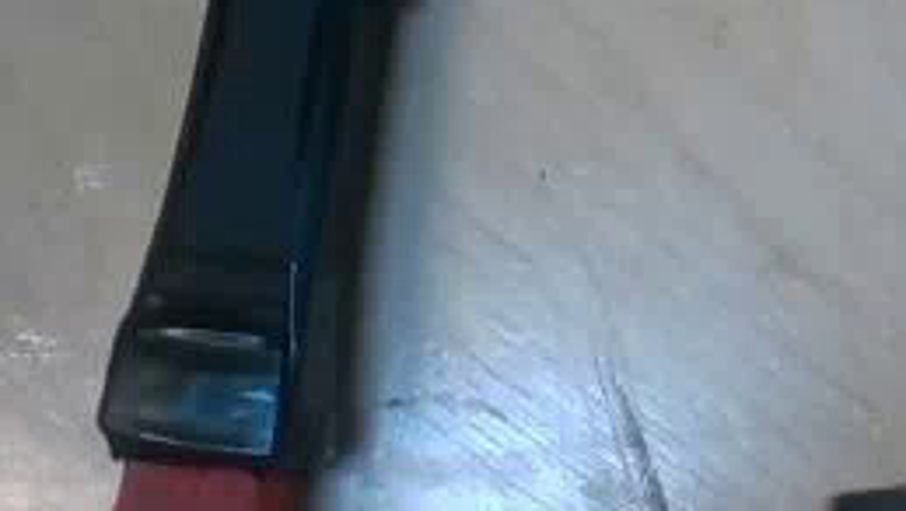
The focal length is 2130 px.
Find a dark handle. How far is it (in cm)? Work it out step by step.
Position in the image: (232, 344)
Opposite edges: (168, 187), (360, 228)
Size in the image = sqrt((360 - 168)^2 + (228 - 187)^2) = 196 px
Physical size ≈ 2.7 cm
Distance from the camera = focal length * physical size / size in the image = 2130 * 2.7 / 196 = 29.3 cm
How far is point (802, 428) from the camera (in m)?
0.29
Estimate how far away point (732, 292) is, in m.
0.29
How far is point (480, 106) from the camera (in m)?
0.30
